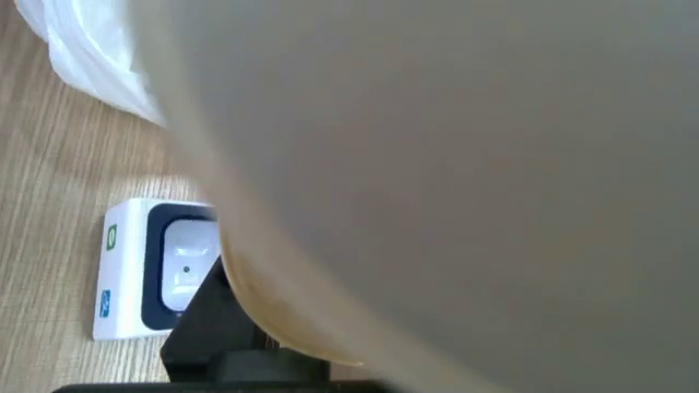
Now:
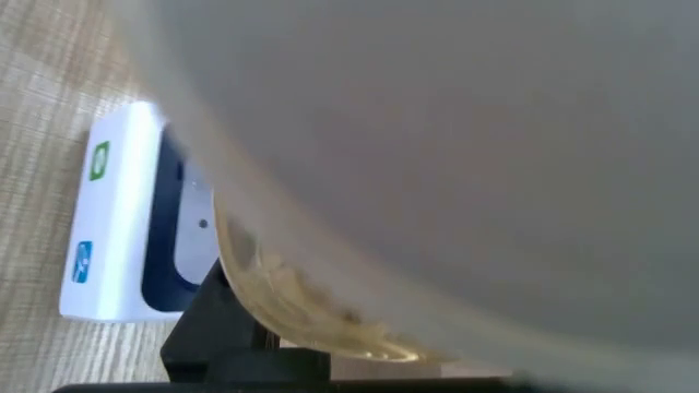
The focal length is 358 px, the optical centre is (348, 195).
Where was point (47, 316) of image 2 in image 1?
[86, 342]
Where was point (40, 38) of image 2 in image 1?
[71, 161]
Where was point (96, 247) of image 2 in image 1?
[113, 293]
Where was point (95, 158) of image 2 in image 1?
[109, 235]
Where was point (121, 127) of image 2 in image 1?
[123, 215]
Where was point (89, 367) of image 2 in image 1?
[114, 374]
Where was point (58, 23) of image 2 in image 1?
[80, 149]
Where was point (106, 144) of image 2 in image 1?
[115, 226]
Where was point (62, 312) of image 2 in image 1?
[95, 337]
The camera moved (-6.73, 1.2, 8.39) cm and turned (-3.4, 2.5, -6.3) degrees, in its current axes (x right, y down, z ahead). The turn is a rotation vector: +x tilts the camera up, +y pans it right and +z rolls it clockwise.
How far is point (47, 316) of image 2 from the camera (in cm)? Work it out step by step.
In image 1: (86, 342)
Lens distortion: small
With the camera's turn undone = (86, 342) rotated by (3.4, -2.5, 6.3) degrees = (53, 292)
Disparity in y = 292 − 316 = -24 px
Pixels from centre = 292 − 195 = 97 px
Depth = (focal length × move down − pixels from centre × move ahead) ÷ disparity = (358 × 1.2 − 97 × 8.39) ÷ (-24) = (429.6 − 813.83) ÷ (-24) = -384.23 ÷ (-24) = 16.0 cm
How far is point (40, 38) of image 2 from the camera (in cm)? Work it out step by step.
In image 1: (71, 161)
Lens distortion: small
With the camera's turn undone = (71, 161) rotated by (3.4, -2.5, 6.3) degrees = (49, 105)
Disparity in y = 105 − 38 = 67 px
Pixels from centre = 105 − 195 = -90 px
Depth = (focal length × move down − pixels from centre × move ahead) ÷ disparity = (358 × 1.2 − (-90) × 8.39) ÷ 67 = (429.6 − (-755.1)) ÷ 67 = 1184.7 ÷ 67 = 17.7 cm
